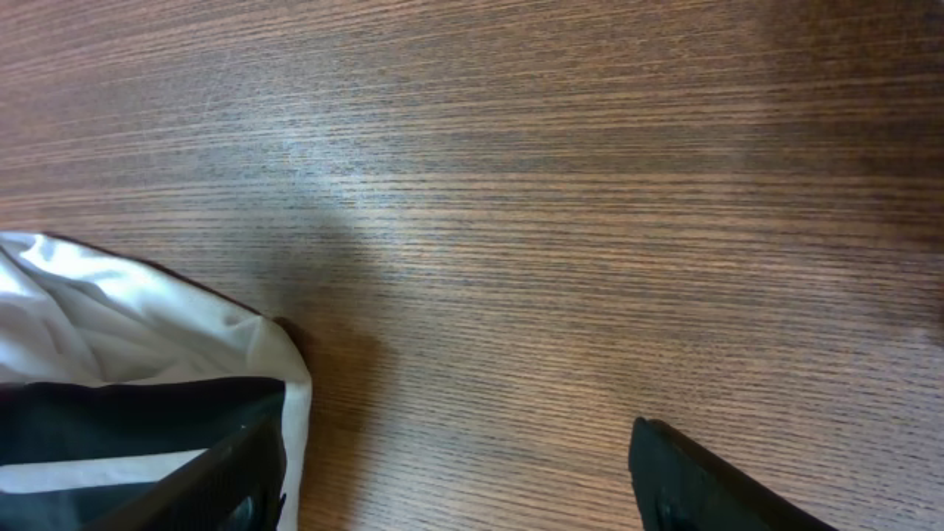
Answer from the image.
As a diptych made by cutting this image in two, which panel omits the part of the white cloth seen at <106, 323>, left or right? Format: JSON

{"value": "right"}

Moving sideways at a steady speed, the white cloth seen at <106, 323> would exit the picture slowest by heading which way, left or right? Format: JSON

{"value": "right"}

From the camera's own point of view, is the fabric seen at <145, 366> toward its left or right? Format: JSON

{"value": "left"}

